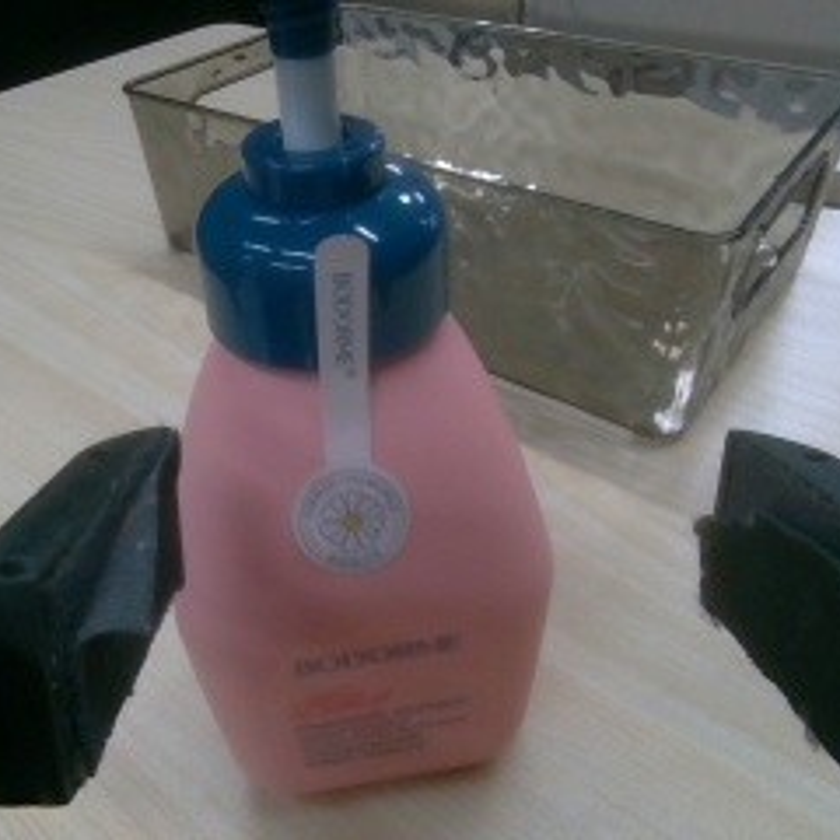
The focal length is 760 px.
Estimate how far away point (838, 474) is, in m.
0.08
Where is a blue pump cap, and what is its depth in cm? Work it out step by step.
Location: (306, 197)
Endpoints: (202, 254), (442, 232)
Size in pixels = sqrt((442 - 202)^2 + (254 - 232)^2) = 241 px
True size: about 3.4 cm
Distance from the camera = focal length * true size / size in pixels = 760 * 3.4 / 241 = 10.7 cm
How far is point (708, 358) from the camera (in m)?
0.24
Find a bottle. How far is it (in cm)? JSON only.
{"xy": [365, 593], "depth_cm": 12.2}
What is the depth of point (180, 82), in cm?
34.5
